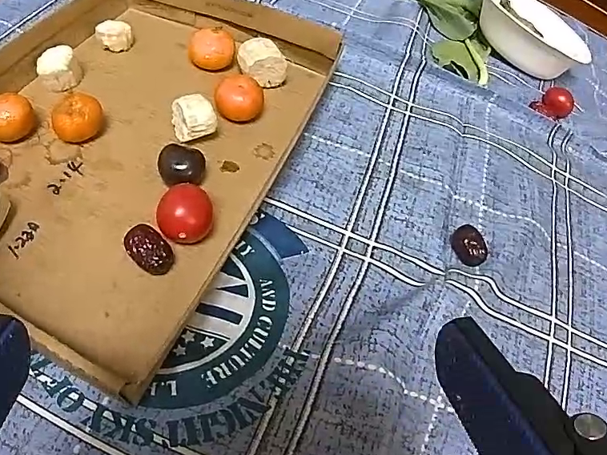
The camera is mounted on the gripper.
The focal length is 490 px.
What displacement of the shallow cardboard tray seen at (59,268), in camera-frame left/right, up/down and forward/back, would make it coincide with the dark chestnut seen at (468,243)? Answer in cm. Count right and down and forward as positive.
+23.4, -0.7, +3.3
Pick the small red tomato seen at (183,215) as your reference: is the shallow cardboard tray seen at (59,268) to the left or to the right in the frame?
left
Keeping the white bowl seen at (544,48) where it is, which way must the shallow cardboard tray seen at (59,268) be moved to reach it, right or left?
right
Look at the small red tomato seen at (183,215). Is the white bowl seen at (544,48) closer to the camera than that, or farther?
farther
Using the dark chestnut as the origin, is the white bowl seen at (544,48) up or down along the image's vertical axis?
up
